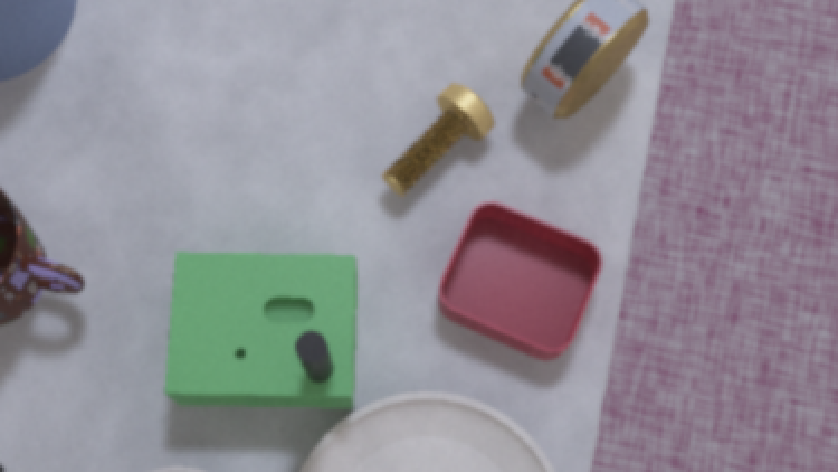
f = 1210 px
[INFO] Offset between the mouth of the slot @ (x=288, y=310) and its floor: 10 millimetres
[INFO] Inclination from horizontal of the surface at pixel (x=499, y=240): 0 deg
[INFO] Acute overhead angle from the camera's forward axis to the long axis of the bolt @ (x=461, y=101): 39 deg
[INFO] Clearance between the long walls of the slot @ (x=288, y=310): 15 millimetres
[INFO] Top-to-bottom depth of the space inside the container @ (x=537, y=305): 30 millimetres
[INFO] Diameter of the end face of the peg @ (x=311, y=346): 16 millimetres
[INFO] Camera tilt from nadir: 15 deg
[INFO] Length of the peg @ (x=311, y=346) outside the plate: 70 millimetres
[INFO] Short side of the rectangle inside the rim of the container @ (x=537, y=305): 67 millimetres
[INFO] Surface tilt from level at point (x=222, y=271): 0 deg
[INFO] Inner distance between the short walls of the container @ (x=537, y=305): 79 millimetres
